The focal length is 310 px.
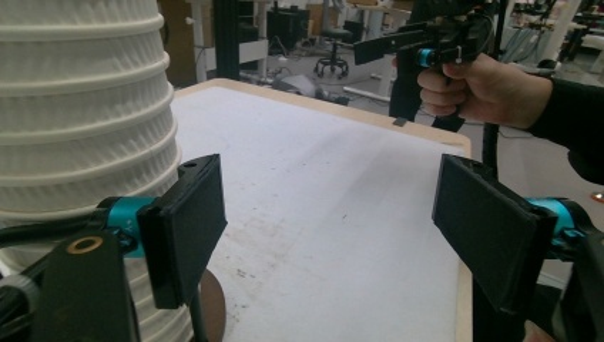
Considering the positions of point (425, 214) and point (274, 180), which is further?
point (274, 180)

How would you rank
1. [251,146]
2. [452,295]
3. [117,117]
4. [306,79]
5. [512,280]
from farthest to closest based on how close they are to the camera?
[306,79] > [251,146] > [452,295] > [117,117] > [512,280]

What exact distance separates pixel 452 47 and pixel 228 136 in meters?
0.316

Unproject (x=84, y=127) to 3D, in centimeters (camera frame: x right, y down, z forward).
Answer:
(-6.9, -1.4, 9.7)

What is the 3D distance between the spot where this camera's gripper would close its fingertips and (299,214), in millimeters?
211

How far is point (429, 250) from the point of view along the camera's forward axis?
0.292m

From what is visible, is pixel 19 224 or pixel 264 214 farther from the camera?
pixel 264 214

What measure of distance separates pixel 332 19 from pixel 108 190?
4485 millimetres

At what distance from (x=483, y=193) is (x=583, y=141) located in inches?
14.39

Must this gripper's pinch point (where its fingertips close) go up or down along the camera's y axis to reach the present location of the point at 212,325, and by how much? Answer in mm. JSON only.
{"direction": "down", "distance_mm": 95}

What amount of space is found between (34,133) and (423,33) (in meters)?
0.351

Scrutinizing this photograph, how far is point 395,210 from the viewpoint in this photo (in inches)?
13.43

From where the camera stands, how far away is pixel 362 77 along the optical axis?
3431 mm

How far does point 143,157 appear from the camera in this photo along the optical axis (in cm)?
11.6

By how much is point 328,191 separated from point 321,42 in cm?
415.4

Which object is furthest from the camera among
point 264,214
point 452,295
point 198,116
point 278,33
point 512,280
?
point 278,33

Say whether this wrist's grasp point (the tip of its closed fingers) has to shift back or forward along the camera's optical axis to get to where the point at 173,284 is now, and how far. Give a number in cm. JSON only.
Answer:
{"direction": "back", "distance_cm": 4.3}

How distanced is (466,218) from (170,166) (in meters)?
0.115

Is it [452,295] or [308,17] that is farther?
[308,17]

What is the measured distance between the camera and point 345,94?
2.862 m

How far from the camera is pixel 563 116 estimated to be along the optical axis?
0.331 metres

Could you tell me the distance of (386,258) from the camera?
27.8 centimetres

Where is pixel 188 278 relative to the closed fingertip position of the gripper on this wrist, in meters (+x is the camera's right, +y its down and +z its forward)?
(-0.037, 0.019, -0.039)

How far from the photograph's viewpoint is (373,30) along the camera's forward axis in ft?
13.447

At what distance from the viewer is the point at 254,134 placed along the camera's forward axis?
47.8cm

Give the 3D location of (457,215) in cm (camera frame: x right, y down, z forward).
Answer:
(4.8, 1.4, 9.5)

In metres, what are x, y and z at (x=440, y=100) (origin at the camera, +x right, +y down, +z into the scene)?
(0.155, -0.079, 0.345)
